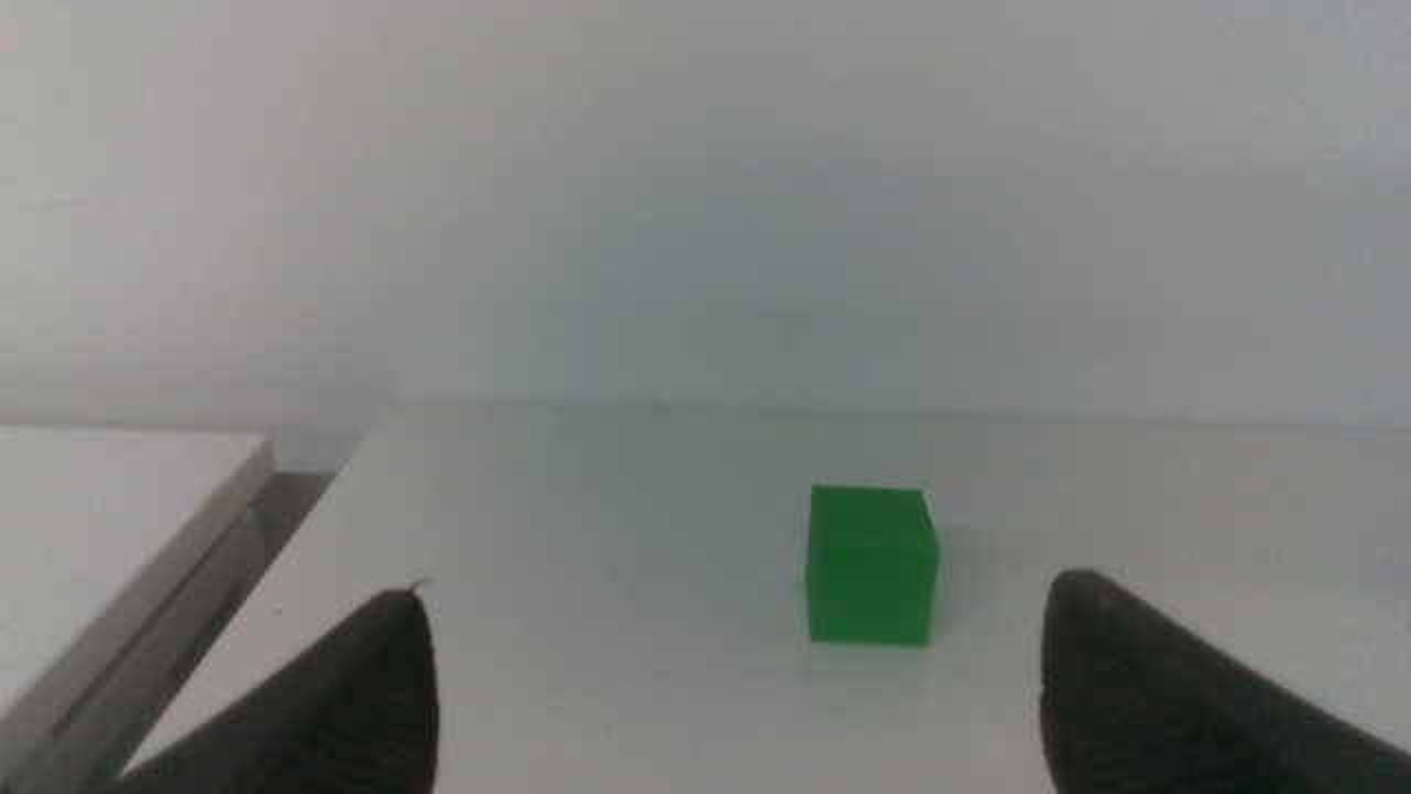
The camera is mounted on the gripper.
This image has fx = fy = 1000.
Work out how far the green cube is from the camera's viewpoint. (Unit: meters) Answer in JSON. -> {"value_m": 0.417}
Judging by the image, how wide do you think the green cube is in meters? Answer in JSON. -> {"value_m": 0.053}
